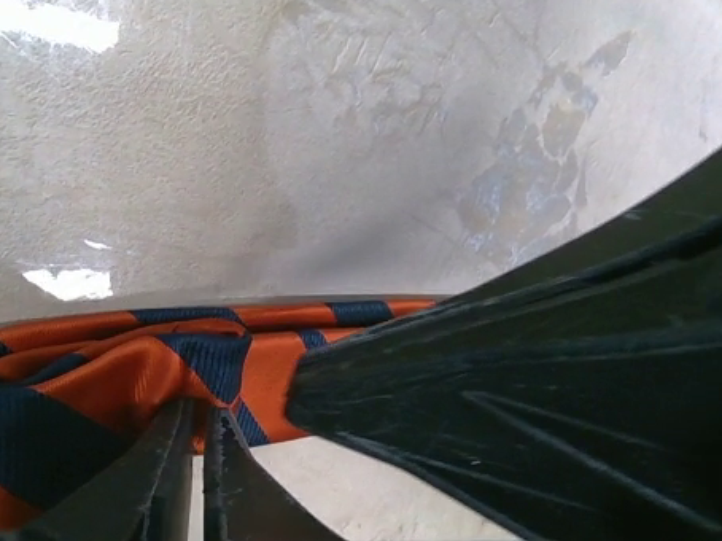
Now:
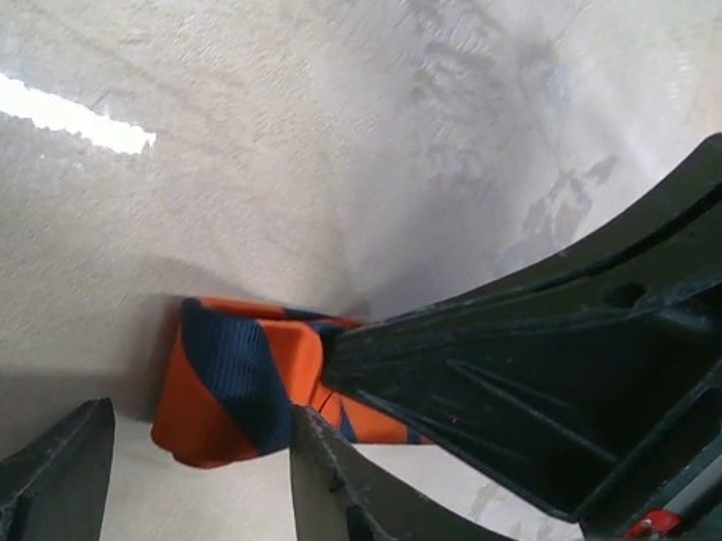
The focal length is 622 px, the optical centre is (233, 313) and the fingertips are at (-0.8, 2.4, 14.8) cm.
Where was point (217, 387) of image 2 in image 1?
out of view
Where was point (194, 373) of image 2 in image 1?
out of view
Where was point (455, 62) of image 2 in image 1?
out of view
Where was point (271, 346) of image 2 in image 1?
[76, 404]
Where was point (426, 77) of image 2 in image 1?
out of view
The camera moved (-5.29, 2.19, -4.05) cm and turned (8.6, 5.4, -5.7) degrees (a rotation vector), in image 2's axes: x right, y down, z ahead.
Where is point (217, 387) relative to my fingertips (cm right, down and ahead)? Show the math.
In image 1: out of view, so can't triangulate
Depth ≈ 14.9 cm
Right of the camera = (x - centre x) · depth / focal length = (217 - 233) · 14.9 / 622 = -0.4 cm
Down from the camera = (y - centre y) · depth / focal length = (387 - 313) · 14.9 / 622 = 1.8 cm
Offset = (right, down, depth) - fingertips = (-0.4, 1.8, 14.9) - (-0.8, 2.4, 14.8) = (0.4, -0.6, 0.1) cm
If I closed now, would that point be between the fingertips? maybe
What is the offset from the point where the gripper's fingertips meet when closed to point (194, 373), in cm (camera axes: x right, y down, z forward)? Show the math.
In image 1: out of view, so can't triangulate
Depth ≈ 14.9 cm
Right of the camera = (x - centre x) · depth / focal length = (194 - 233) · 14.9 / 622 = -0.9 cm
Down from the camera = (y - centre y) · depth / focal length = (373 - 313) · 14.9 / 622 = 1.4 cm
Offset = (right, down, depth) - fingertips = (-0.9, 1.4, 14.9) - (-0.8, 2.4, 14.8) = (-0.1, -1.0, 0.1) cm
If I closed now, would that point be between the fingertips? maybe
